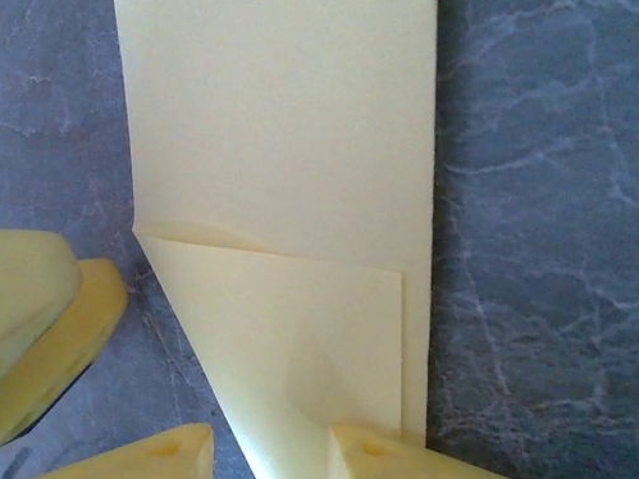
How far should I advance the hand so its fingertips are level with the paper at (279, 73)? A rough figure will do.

4 centimeters.

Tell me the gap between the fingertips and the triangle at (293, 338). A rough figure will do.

2 centimeters.

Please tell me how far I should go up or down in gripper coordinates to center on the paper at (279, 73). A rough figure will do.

Up by 6 centimeters.

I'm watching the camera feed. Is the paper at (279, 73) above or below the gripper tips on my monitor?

Above.

